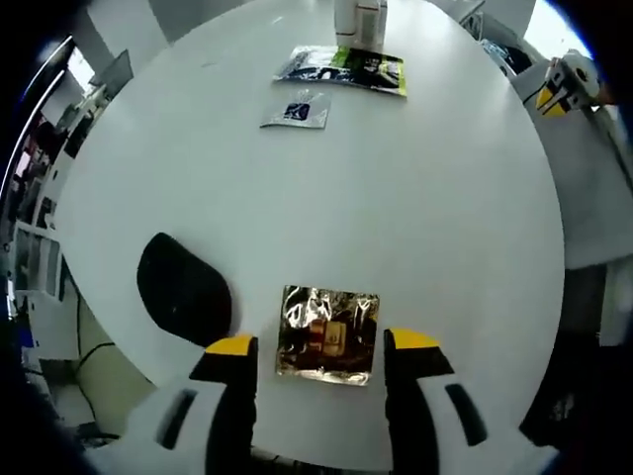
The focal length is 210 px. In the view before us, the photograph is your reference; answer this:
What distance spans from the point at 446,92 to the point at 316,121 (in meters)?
0.184

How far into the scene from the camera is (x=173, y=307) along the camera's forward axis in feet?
0.357

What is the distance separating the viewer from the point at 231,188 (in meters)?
0.157

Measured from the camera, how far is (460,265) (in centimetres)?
13.1

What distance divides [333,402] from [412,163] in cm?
19.3

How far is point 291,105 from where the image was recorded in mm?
178

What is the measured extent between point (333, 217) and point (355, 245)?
0.025m

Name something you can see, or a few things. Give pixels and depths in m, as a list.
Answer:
- round white table (415, 197): 0.146 m
- gold sachet (327, 333): 0.122 m
- small silver sachet (295, 111): 0.175 m
- green-and-black packet (345, 68): 0.188 m

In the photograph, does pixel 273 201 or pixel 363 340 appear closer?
pixel 363 340

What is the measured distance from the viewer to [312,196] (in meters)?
0.150

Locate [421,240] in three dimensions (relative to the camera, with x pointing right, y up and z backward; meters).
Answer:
(0.073, -0.002, -0.137)

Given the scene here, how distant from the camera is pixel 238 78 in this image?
20.6cm

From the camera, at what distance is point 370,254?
13.7 centimetres

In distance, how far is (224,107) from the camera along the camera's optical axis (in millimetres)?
189

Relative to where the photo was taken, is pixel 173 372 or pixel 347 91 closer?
pixel 173 372

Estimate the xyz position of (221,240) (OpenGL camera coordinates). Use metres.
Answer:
(-0.075, -0.003, -0.146)

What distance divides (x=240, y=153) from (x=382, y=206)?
12.8 centimetres

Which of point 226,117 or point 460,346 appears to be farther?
point 226,117
